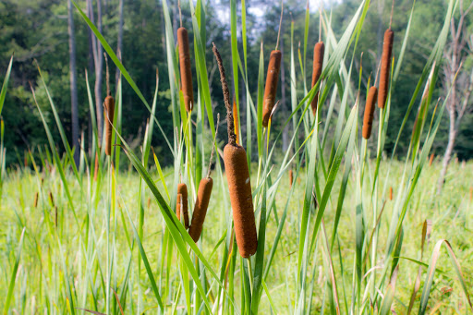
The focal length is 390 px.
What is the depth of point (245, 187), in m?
0.505
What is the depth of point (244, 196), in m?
0.511
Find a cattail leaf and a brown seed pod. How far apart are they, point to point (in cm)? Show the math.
Cattail leaf: pixel (175, 226), depth ≈ 54.4 cm
Brown seed pod: pixel (237, 177), depth ≈ 50.3 cm
Gap across the image ≈ 11.1 cm
Depth gap = 54.4 - 50.3 = 4.1 cm
Distance = √(gap across the image² + depth gap²) = √(11.1² + 4.1²) = 11.8 cm
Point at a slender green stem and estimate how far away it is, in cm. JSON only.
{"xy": [250, 274], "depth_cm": 60.7}
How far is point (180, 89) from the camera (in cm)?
81.3
